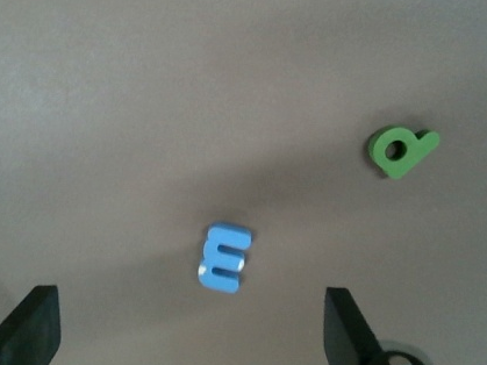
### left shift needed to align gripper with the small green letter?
no

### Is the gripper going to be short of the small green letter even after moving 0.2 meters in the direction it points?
no

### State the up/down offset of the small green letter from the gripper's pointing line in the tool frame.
0.052 meters up

